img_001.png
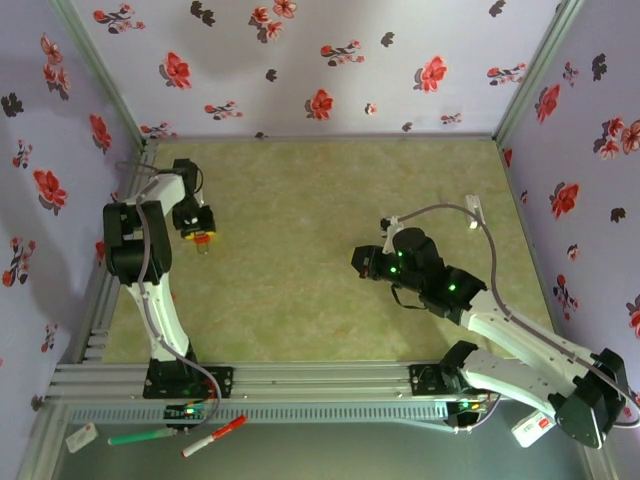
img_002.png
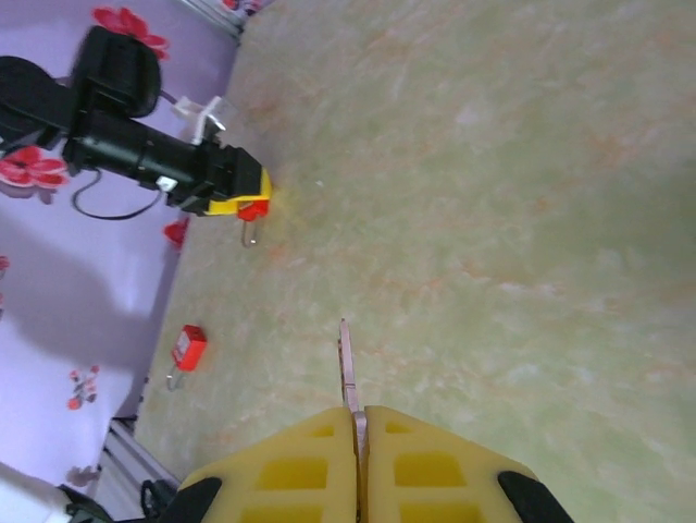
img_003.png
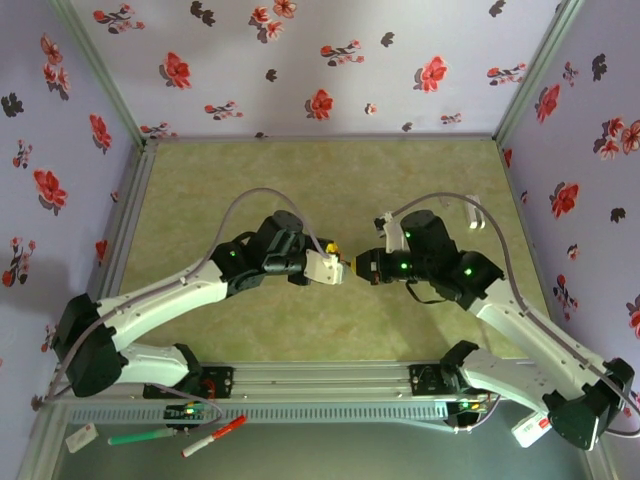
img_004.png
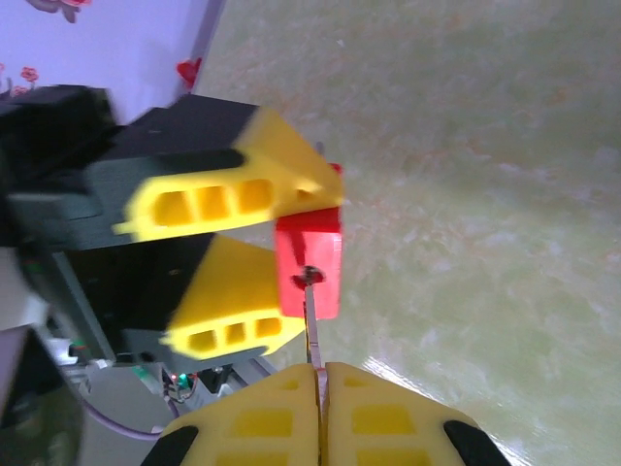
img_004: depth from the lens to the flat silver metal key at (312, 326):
10.2 cm.
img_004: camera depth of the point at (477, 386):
27.0 cm.
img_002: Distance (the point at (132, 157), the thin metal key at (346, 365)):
37.9 cm.
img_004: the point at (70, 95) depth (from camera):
11.4 cm.
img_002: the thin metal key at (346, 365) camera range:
10.2 cm.
